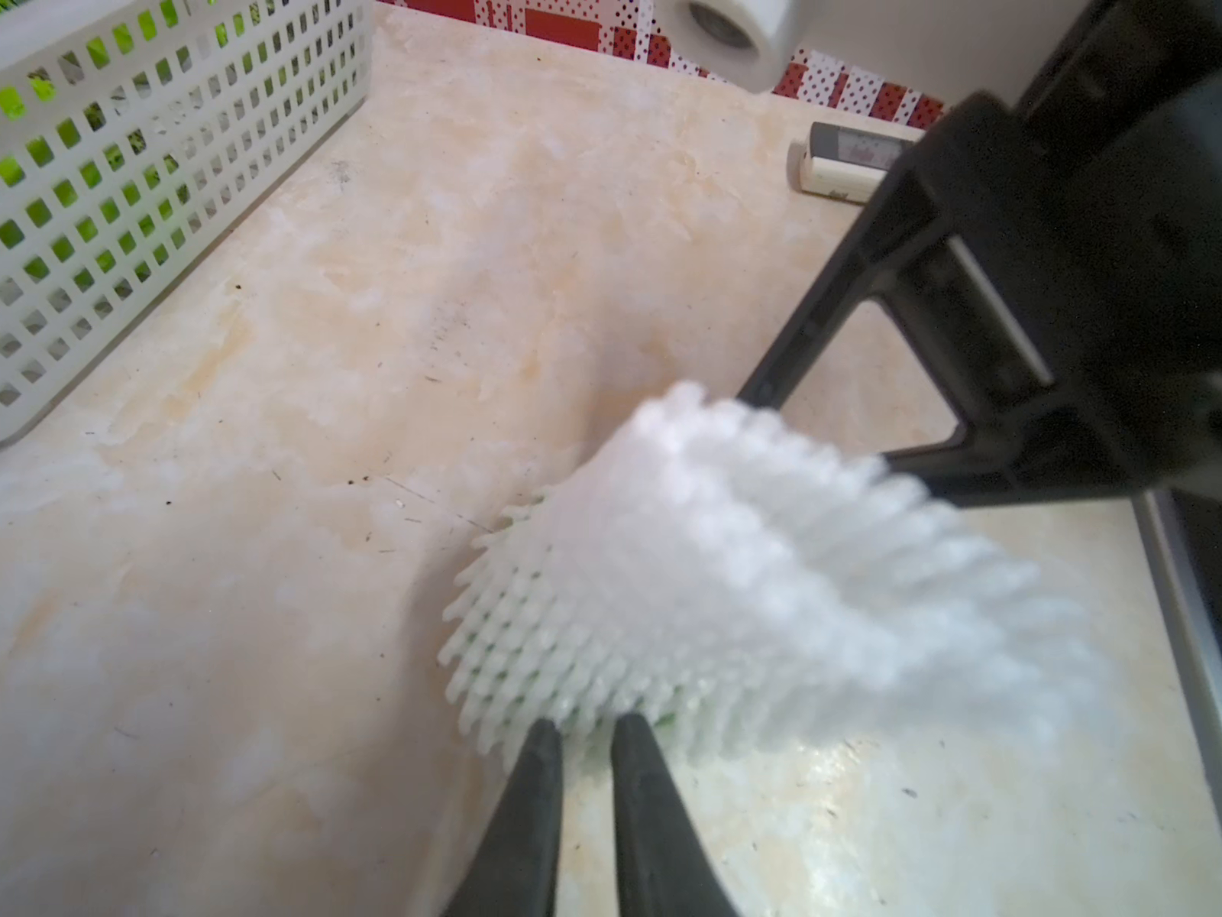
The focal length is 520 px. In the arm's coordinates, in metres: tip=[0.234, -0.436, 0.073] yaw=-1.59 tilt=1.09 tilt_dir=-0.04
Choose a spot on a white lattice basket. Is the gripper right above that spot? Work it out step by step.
White lattice basket: at (39, 192)
Spot straight below the gripper: (577, 778)
Gap right in the picture: about -0.169 m
Gap up in the picture: about 0.142 m
Picture right, in the arm's axes = (cos(yaw), sin(yaw)) = (cos(-1.59), sin(-1.59)) = (-0.019, -1.000)
Picture up, in the arm's axes = (-sin(yaw), cos(yaw)) = (1.000, -0.019)
Move = gap right * picture right + gap up * picture up = -0.169 * (-0.019, -1.000) + 0.142 * (1.000, -0.019) = (0.145, 0.166) m
New position = tip + move = (0.234, -0.436) + (0.145, 0.166) = (0.379, -0.270) m
Length of the move = sqrt(0.145^2 + 0.166^2) = 0.220 m
Lined up (within 0.02 m)? 0.220 >= 0.02, so no
